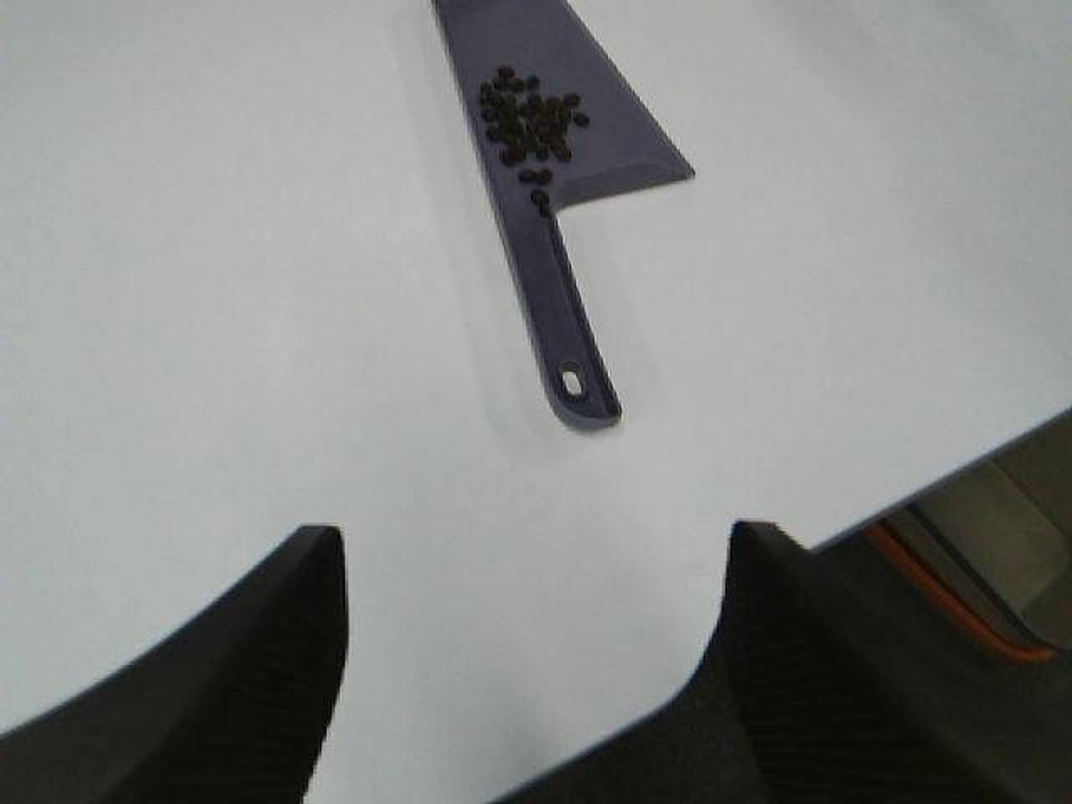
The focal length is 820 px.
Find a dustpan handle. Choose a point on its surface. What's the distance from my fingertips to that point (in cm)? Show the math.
Where the fingertips would meet: pixel (532, 582), depth: about 12.1 cm
Dustpan handle: pixel (568, 327), depth: about 41.8 cm
Ahead = object depth - fingertip depth = 41.8 - 12.1 = 29.7 cm
Right of the fingertips: about 1.8 cm
Down from the fingertips: about -5.1 cm
Distance = sqrt(ahead^2 + right^2 + down^2) = sqrt(29.7^2 + 1.8^2 + (-5.1)^2) = 30.2 cm
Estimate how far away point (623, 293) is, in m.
0.431
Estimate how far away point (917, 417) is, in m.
0.391
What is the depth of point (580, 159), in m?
0.477
